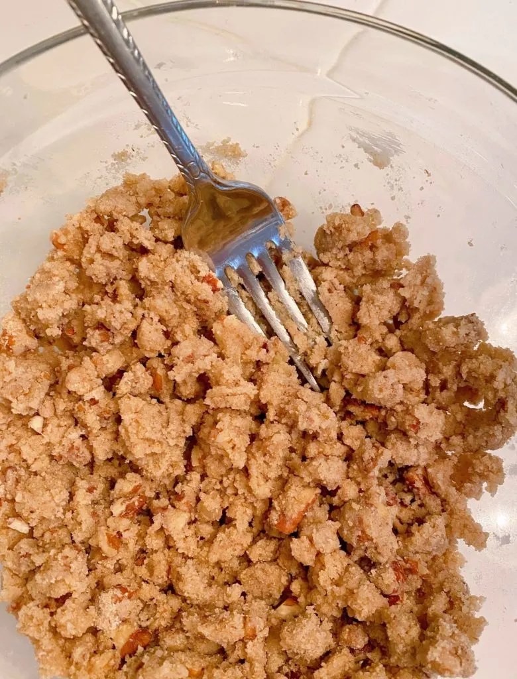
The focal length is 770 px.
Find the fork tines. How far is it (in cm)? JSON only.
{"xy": [279, 288], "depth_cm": 18.7}
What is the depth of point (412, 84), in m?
0.195
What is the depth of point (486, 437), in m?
0.181
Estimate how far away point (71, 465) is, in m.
0.183
